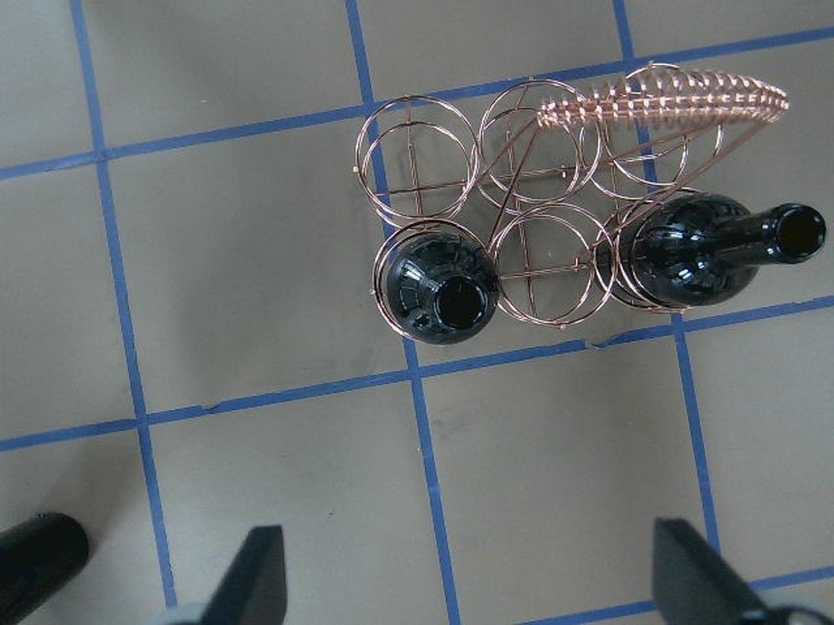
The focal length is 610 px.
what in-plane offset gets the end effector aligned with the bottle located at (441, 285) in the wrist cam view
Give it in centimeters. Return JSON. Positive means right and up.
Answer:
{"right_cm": -0.2, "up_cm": 5.6}
